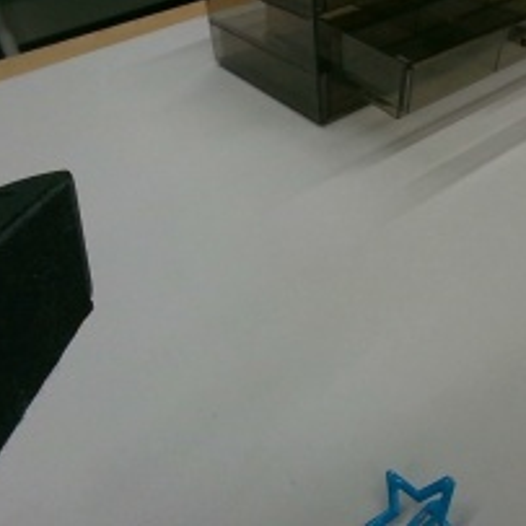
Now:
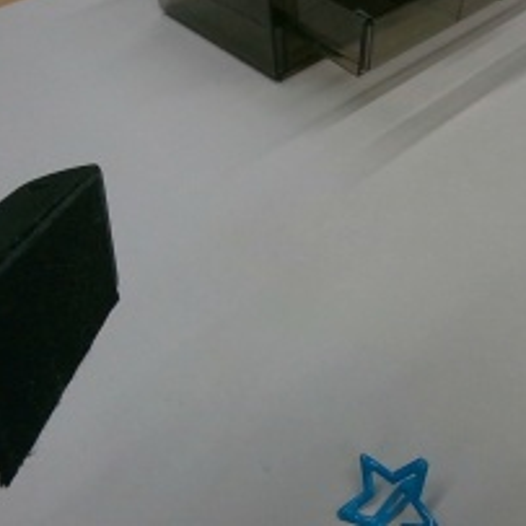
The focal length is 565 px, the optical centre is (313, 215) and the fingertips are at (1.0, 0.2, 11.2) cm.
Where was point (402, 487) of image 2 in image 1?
[428, 507]
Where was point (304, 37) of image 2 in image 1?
[349, 85]
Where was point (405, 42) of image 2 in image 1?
[445, 90]
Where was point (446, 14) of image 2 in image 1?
[485, 66]
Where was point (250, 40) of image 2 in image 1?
[296, 87]
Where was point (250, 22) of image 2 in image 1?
[297, 70]
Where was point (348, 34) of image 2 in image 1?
[390, 81]
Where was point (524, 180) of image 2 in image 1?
out of view
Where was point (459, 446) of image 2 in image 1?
[494, 470]
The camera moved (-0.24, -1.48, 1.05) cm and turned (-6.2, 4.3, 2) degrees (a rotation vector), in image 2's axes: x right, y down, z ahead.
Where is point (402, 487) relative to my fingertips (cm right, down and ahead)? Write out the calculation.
Same point in image 1: (428, 507)
Lens distortion: small
Without the rotation = (428, 507) rotated by (6.2, -4.3, -2) degrees = (389, 427)
Disparity in y = 427 - 487 = -60 px
Pixels from centre = 427 - 215 = 212 px
Depth = (focal length * move down - pixels from centre * move ahead) / disparity = (565 * (-1.48) - 212 * 1.05) / (-60) = (-836.2 - 222.6) / (-60) = -1058.8 / (-60) = 17.6 cm
Right of the camera = (x - centre x) * depth / focal length = (402 - 313) * 17.6 / 565 = 2.8 cm
Down from the camera = (y - centre y) * depth / focal length = (487 - 215) * 17.6 / 565 = 8.5 cm
From the fingertips = (right, down, depth) - fingertips = (2.8, 8.5, 17.6) - (1.0, 0.2, 11.2) = (1.8, 8.3, 6.4) cm
Between the fingers? no
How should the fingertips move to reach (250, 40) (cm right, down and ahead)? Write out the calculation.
Same point in image 1: (296, 87)
Lens distortion: small
Without the rotation = (296, 87) rotated by (6.2, -4.3, -2) degrees = (246, 21)
Disparity in y = 21 - 40 = -19 px
Pixels from centre = 21 - 215 = -194 px
Depth = (focal length * move down - pixels from centre * move ahead) / disparity = (565 * (-1.48) - (-194) * 1.05) / (-19) = (-836.2 - (-203.7)) / (-19) = -632.5 / (-19) = 33.3 cm
Right of the camera = (x - centre x) * depth / focal length = (250 - 313) * 33.3 / 565 = -3.7 cm
Down from the camera = (y - centre y) * depth / focal length = (40 - 215) * 33.3 / 565 = -10.3 cm
From the fingertips = (right, down, depth) - fingertips = (-3.7, -10.3, 33.3) - (1.0, 0.2, 11.2) = (-4.7, -10.5, 22.1) cm
Between the fingers? no
